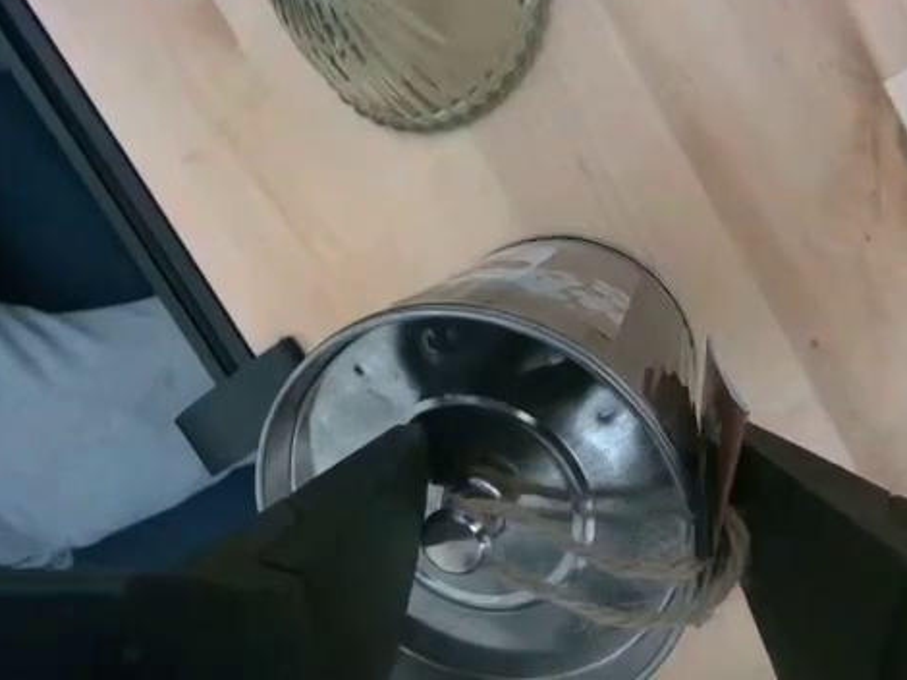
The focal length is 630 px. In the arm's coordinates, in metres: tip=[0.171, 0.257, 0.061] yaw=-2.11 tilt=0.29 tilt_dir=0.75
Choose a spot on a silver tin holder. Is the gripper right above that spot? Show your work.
Silver tin holder: pixel (541, 398)
Where the gripper would land: (574, 440)
Offset right in the picture ~ -0.004 m
Offset up in the picture ~ 0.010 m
Picture right, in the arm's axes = (cos(yaw), sin(yaw)) = (cos(-2.11), sin(-2.11)) = (-0.513, -0.858)
Picture up, in the arm's axes = (-sin(yaw), cos(yaw)) = (0.858, -0.513)
Move = offset right * picture right + offset up * picture up = -0.004 * (-0.513, -0.858) + 0.010 * (0.858, -0.513) = (0.011, -0.002) m
New position = tip + move = (0.171, 0.257) + (0.011, -0.002) = (0.182, 0.255) m
Length of the move = sqrt(0.011**2 + (-0.002)**2) = 0.011 m
Lined up (within 0.02 m)? 0.011 < 0.02, so yes
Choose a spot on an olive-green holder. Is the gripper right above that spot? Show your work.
Olive-green holder: pixel (410, 45)
Where the gripper would land: (574, 440)
Offset right in the picture ~ -0.062 m
Offset up in the picture ~ 0.077 m
Picture right, in the arm's axes = (cos(yaw), sin(yaw)) = (cos(-2.11), sin(-2.11)) = (-0.513, -0.858)
Picture up, in the arm's axes = (-sin(yaw), cos(yaw)) = (0.858, -0.513)
Move = offset right * picture right + offset up * picture up = -0.062 * (-0.513, -0.858) + 0.077 * (0.858, -0.513) = (0.098, 0.014) m
New position = tip + move = (0.171, 0.257) + (0.098, 0.014) = (0.269, 0.271) m
Length of the move = sqrt(0.098**2 + 0.014**2) = 0.099 m
Lined up (within 0.02 m)? 0.099 >= 0.02, so no
